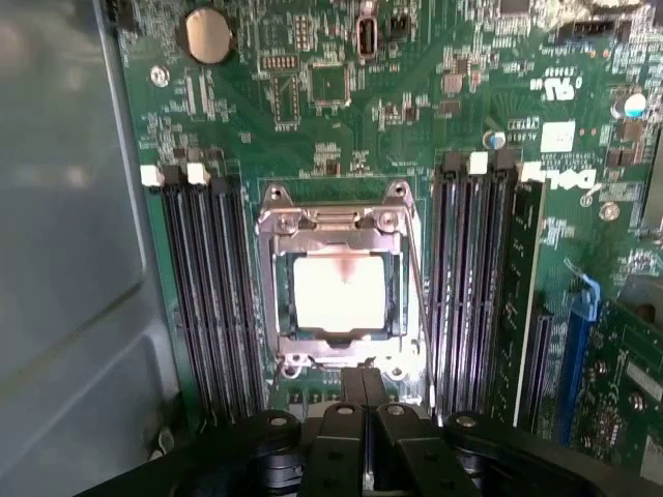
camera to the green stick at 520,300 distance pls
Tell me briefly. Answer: That's 170 millimetres.
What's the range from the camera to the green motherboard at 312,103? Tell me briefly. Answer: Close to 174 millimetres.
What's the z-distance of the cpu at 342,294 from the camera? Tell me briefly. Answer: Somewhere near 193 millimetres.
